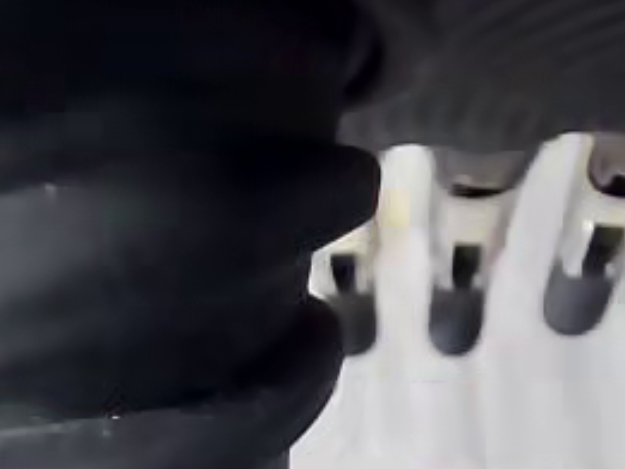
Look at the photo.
<question>Quick one: depth of the surface at (508, 41)? Answer in cm. A rough figure will do. Just the number.</question>
<answer>7</answer>
<question>What's the depth of the surface at (259, 70) in this frame? Answer in cm. A rough figure will do. Just the number.</question>
<answer>5</answer>
<question>Measure how far the surface at (130, 424) and the surface at (508, 41) are from each other. Answer in cm. A rough figure will do. Just the number.</question>
<answer>5</answer>
<question>Distance from the surface at (276, 460) to the surface at (369, 70)? Answer in cm. A rough figure will do. Just the number.</question>
<answer>3</answer>
<question>From where this photo was taken, how far away is the surface at (369, 70)? Answer in cm. A rough figure will do. Just the number.</question>
<answer>6</answer>
<question>Any idea how far the surface at (259, 70) is from the surface at (314, 324)? Answer in cm. A rough figure will do. Just the number.</question>
<answer>3</answer>
<question>Is the surface at (535, 94) nearer to the camera than the surface at (130, 424), or the other way round?</question>
<answer>surface at (130, 424)</answer>
